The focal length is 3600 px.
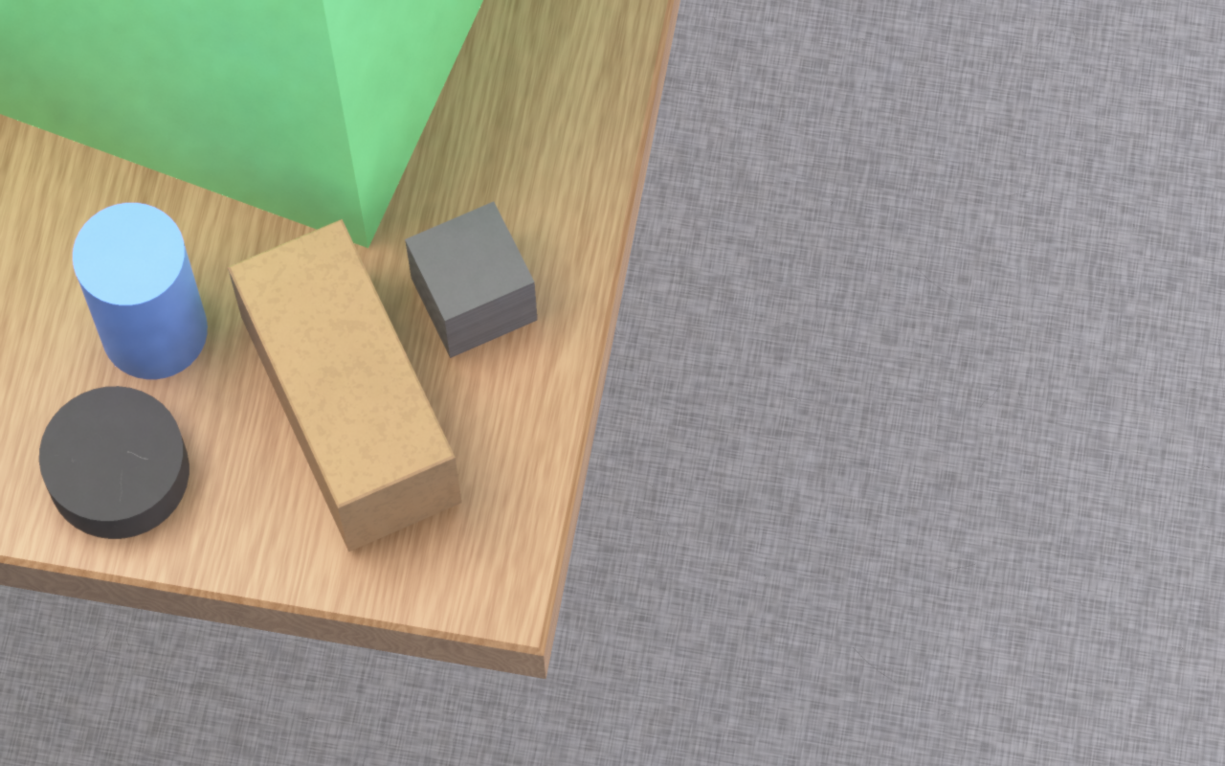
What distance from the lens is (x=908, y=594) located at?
189.2 centimetres

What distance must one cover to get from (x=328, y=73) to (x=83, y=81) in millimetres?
125

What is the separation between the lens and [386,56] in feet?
3.886

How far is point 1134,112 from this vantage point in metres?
1.995

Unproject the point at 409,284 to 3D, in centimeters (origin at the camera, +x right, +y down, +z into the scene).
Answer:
(-7.1, -3.4, 125.1)

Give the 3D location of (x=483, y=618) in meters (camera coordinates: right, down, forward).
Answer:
(-0.043, 0.079, 1.206)

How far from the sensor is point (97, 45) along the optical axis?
46.69 inches

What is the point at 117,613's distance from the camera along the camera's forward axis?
1893mm

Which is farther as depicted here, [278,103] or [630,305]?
[630,305]

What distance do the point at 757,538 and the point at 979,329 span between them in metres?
0.170

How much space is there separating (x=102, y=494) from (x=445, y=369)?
0.126 metres

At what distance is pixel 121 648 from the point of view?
1886 mm

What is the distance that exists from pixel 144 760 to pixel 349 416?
2.362ft

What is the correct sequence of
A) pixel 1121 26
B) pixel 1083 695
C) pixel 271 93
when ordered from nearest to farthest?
pixel 271 93, pixel 1083 695, pixel 1121 26

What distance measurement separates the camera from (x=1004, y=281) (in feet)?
6.422

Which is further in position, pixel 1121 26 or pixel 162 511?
pixel 1121 26

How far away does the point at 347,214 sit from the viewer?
1236 mm
